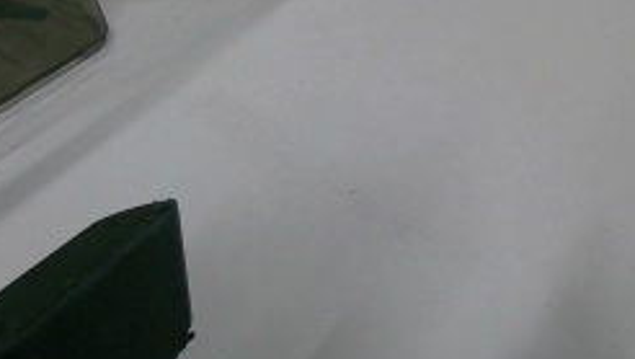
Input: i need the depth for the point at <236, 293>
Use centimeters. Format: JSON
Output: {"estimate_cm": 13.9}
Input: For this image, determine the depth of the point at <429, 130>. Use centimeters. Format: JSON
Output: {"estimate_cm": 16.7}
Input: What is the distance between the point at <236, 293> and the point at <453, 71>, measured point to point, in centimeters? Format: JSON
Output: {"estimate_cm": 9.9}
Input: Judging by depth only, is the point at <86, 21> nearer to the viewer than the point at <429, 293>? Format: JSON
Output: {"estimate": false}
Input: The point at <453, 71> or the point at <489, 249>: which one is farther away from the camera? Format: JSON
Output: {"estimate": "point at <453, 71>"}
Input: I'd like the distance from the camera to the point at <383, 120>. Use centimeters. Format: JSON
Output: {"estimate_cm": 17.0}
